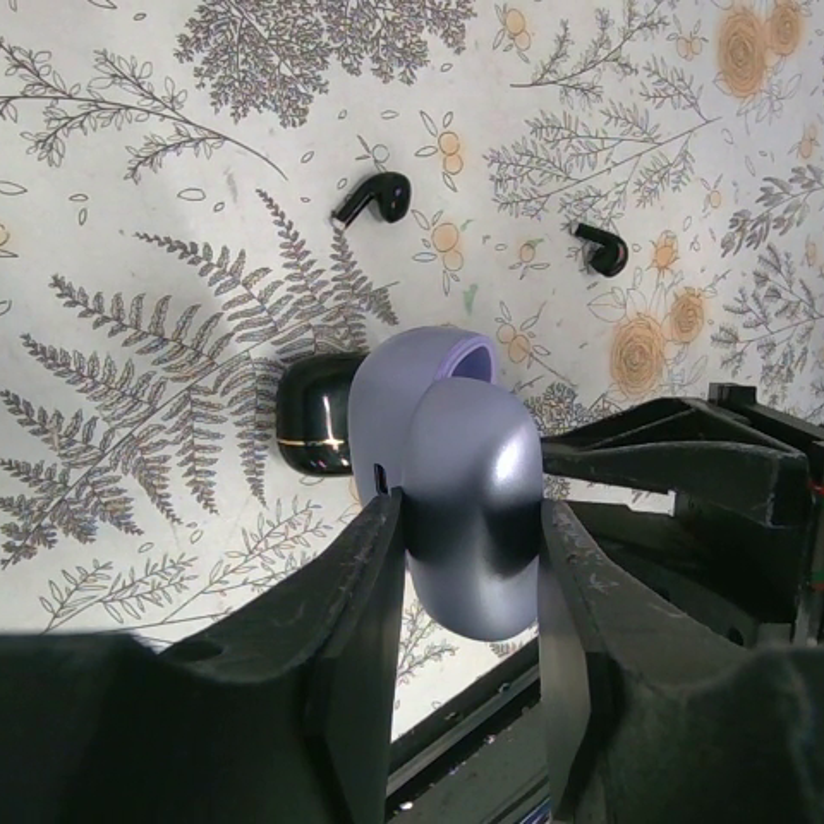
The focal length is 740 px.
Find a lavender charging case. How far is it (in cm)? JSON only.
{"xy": [442, 430], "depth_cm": 13.5}
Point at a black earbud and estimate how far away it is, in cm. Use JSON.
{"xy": [387, 187], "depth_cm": 27.1}
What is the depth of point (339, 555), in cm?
10.8
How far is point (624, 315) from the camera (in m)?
0.366
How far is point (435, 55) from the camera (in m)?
0.285
